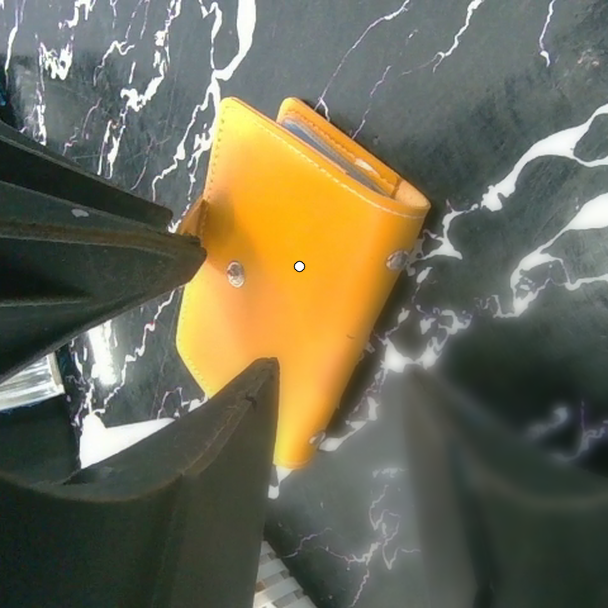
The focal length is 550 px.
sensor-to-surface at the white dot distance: 164mm.
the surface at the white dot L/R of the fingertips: Left.
